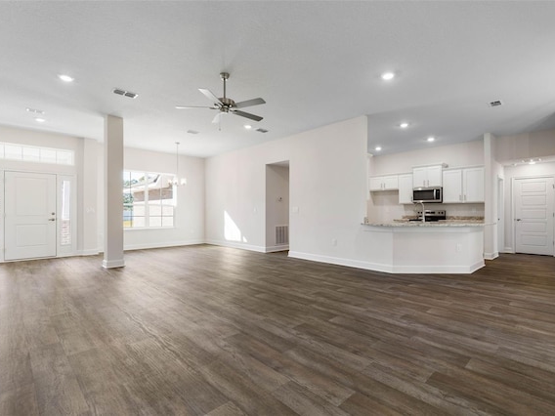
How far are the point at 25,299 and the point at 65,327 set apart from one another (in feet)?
4.93

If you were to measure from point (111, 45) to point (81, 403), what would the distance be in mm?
3431

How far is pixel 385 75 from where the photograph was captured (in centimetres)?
386

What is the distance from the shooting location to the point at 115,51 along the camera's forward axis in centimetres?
334

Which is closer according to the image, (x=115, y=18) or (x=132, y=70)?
(x=115, y=18)

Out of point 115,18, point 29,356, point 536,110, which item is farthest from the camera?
point 536,110

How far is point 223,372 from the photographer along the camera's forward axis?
2.03 metres

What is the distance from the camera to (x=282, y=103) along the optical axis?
194 inches

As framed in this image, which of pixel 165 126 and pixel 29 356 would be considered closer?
pixel 29 356

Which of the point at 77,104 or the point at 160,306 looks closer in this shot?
the point at 160,306

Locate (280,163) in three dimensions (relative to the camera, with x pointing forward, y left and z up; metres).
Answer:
(7.77, -0.11, 1.22)

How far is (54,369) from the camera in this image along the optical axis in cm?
211

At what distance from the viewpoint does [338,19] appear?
274cm

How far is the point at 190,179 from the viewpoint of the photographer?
32.1ft

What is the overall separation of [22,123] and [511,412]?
8816 mm

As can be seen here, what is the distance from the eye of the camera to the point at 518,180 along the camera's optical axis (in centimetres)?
781

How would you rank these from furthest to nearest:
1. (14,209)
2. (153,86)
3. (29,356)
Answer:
(14,209)
(153,86)
(29,356)

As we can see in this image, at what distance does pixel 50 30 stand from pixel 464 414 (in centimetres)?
472

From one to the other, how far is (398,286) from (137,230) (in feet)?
24.6

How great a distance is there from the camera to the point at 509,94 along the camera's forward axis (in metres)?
4.45

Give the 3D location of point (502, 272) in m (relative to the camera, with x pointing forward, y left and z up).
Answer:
(5.21, -4.22, -1.22)

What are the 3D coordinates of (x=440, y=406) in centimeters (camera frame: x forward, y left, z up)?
(165, -96, -117)

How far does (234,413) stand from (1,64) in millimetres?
4853
